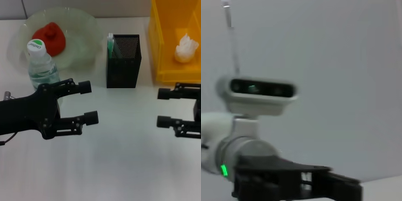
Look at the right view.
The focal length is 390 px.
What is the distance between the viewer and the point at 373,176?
3.141 ft

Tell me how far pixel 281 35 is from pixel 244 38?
85 millimetres

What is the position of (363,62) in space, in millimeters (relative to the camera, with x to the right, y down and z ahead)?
(145, -90, 932)

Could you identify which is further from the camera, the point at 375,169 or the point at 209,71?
the point at 375,169

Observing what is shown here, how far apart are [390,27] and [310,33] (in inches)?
7.73

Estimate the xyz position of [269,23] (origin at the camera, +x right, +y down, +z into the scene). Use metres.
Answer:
(-0.072, -0.173, 0.873)

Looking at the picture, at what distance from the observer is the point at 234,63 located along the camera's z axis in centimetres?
86.1

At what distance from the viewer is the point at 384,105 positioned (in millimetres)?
952

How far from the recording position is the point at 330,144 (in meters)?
0.929

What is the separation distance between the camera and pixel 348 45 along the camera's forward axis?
0.921 m

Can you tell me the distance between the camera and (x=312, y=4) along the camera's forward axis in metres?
0.894

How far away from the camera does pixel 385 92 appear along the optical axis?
0.950 m

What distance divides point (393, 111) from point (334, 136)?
156 millimetres

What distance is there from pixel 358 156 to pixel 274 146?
0.205 metres

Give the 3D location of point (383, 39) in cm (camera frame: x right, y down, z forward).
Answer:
(19.2, -14.4, 94.0)

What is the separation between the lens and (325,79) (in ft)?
2.999

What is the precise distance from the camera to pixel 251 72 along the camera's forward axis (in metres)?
0.872

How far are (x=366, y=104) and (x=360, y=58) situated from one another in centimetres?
10.8

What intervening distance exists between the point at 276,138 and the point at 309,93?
128mm
